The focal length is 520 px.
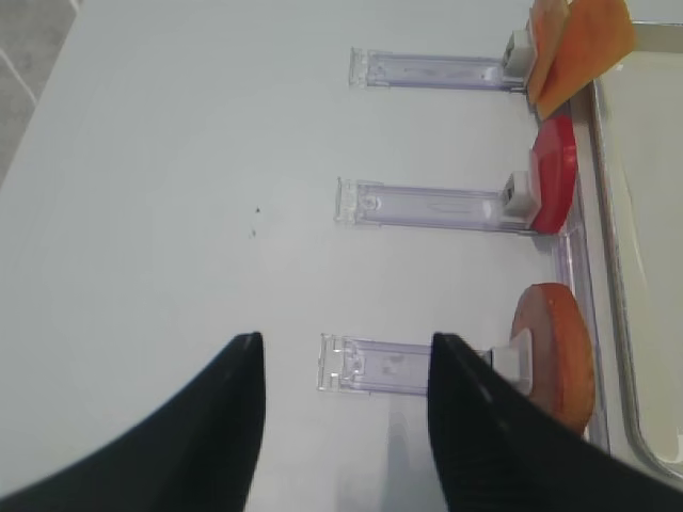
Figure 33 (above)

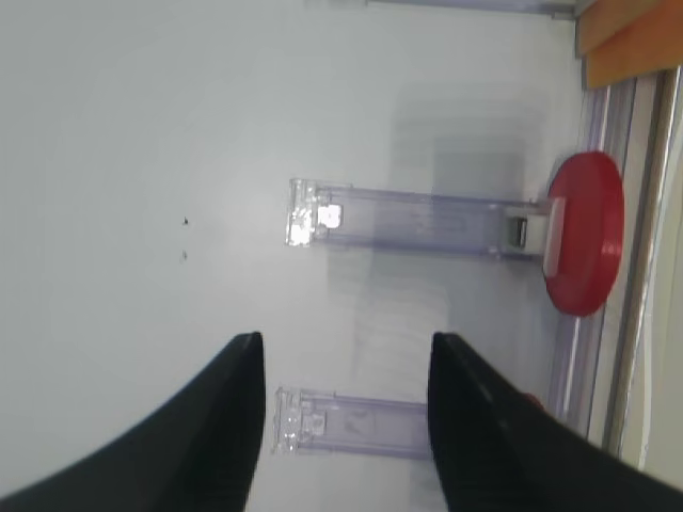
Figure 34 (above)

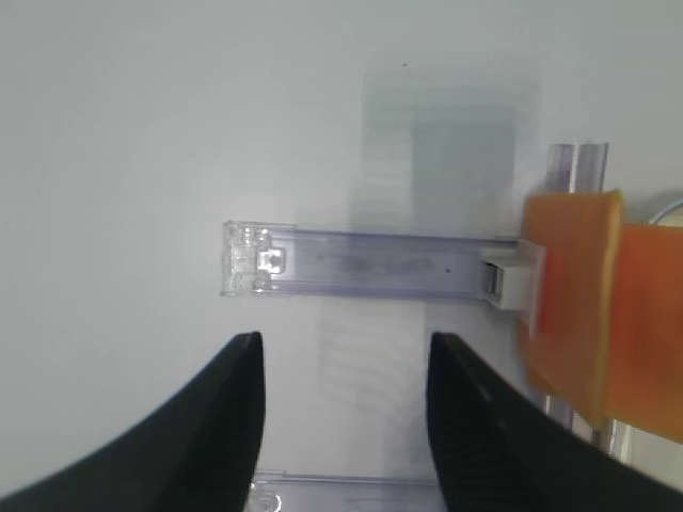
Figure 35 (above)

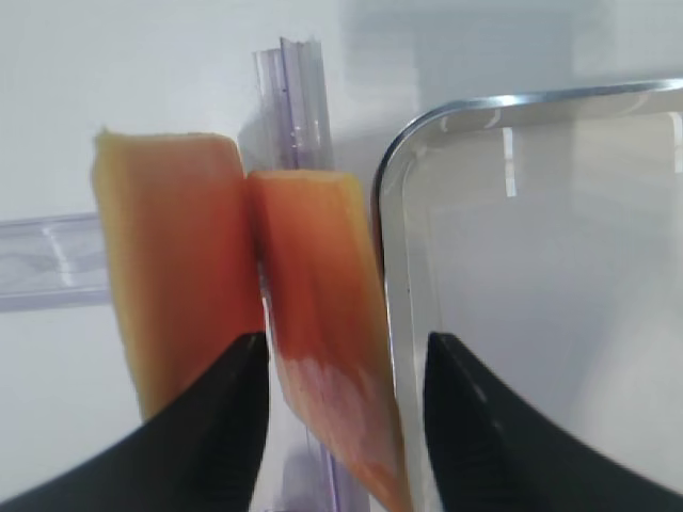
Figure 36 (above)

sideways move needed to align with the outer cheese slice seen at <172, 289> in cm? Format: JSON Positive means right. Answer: {"right_cm": -3.7}
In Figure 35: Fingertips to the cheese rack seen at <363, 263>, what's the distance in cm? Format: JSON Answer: {"result_cm": 15.8}
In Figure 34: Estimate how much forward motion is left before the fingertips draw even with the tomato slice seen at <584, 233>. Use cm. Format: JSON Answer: {"result_cm": 12.8}
